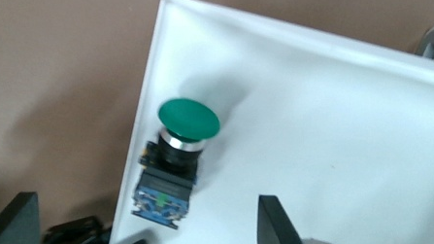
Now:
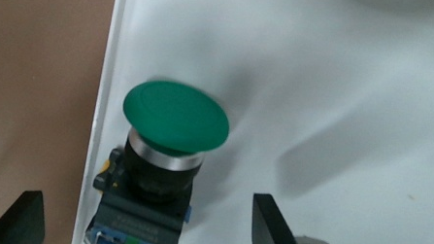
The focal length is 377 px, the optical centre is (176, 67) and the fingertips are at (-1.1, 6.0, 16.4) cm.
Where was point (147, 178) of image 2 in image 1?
[171, 156]
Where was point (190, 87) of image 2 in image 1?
[197, 102]
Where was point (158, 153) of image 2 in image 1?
[178, 140]
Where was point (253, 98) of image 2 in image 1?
[236, 108]
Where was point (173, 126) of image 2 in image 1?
[186, 125]
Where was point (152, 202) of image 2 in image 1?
[175, 171]
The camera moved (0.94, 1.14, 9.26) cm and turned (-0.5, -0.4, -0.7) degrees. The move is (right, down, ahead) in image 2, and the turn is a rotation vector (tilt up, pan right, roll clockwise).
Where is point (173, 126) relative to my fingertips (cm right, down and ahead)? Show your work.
In image 1: (186, 125)
Lens distortion: small
Without the rotation = (186, 125) rotated by (0.5, 0.4, 0.7) degrees = (188, 122)
Parallax in x = 188 - 173 = 15 px
Pixels from centre = 188 - 176 = 12 px
Depth = (focal length × move right - pixels from centre × move ahead) / parallax = (377 × 0.94 - 12 × 9.26) / 15 = (354.38 - 111.12) / 15 = 243.26 / 15 = 16.2 cm
Right of the camera = (x - centre x) × depth / focal length = (173 - 176) × 16.2 / 377 = -0.1 cm
Down from the camera = (y - centre y) × depth / focal length = (126 - 67) × 16.2 / 377 = 2.5 cm
Offset = (right, down, depth) - fingertips = (-0.1, 2.5, 16.2) - (-1.1, 6.0, 16.4) = (1.0, -3.5, -0.2) cm
Between the fingers? no
